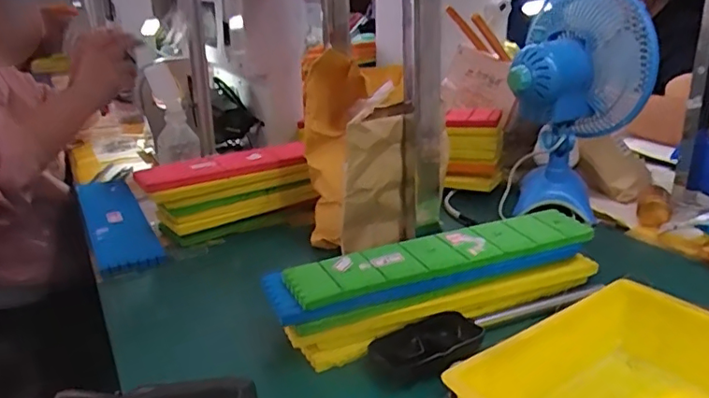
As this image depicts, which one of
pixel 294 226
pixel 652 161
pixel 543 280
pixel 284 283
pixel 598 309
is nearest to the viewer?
pixel 598 309

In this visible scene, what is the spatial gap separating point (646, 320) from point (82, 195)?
810mm

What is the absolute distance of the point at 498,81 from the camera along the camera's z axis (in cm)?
99.3

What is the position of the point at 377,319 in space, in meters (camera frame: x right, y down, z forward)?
(0.022, 0.115, 0.545)

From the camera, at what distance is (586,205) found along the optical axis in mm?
835

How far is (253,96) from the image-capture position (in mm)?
1078

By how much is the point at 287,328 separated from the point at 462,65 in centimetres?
71.9

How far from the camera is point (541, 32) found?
78.2 centimetres

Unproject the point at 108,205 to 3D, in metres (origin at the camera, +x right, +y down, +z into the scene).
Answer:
(-0.372, 0.009, 0.866)

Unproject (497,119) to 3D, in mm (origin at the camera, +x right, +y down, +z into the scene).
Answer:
(231, -130, 926)

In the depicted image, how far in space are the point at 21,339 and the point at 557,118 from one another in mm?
960

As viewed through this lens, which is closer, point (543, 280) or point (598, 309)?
point (598, 309)

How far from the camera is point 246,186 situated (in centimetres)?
80.0

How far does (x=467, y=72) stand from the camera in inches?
41.87

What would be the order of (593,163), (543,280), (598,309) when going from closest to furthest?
1. (598,309)
2. (543,280)
3. (593,163)

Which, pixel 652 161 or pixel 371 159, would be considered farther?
pixel 652 161

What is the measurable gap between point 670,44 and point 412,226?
3.226 ft

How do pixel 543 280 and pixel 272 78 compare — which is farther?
pixel 272 78

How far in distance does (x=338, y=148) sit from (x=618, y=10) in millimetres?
410

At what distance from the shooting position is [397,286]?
0.545m

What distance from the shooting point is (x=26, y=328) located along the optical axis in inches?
39.51

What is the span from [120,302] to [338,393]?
310 millimetres

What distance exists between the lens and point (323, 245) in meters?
0.762
